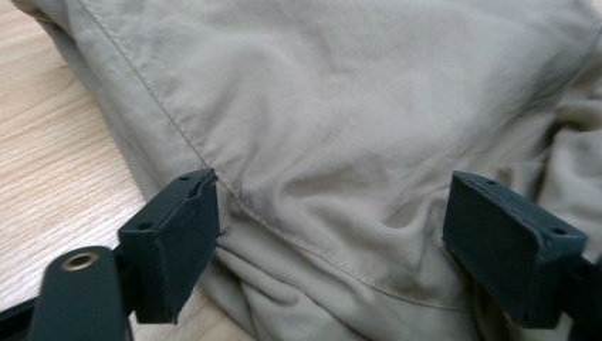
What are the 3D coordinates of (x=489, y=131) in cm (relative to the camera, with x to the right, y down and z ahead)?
(8.1, -1.7, 13.2)

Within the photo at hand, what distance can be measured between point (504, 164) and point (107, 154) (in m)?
0.160

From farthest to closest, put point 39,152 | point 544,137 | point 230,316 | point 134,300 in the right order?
point 544,137 → point 39,152 → point 230,316 → point 134,300

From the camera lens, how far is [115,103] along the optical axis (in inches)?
4.18

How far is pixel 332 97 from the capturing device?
4.88 inches

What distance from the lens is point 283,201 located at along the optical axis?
100 mm

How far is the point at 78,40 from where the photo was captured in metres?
0.113

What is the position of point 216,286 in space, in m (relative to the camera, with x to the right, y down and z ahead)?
(-0.025, 0.034, 0.090)

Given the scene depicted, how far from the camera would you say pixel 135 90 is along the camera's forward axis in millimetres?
107

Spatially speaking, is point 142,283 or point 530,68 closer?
point 142,283

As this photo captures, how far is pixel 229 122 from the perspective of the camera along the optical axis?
0.108 metres

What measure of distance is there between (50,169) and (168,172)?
5.1 cm

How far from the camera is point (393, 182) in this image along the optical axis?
11.1 centimetres

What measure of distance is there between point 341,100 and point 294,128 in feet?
0.087

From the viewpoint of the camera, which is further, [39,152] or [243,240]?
[39,152]

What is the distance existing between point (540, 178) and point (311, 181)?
89 mm

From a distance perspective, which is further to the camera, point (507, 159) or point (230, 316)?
point (507, 159)

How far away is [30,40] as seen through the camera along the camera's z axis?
0.140 metres

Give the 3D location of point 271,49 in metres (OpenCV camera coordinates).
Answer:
(-0.012, -0.050, 0.126)

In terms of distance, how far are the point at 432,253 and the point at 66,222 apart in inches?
4.79

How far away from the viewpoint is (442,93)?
134mm

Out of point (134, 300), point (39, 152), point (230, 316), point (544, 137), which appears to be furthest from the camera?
point (544, 137)
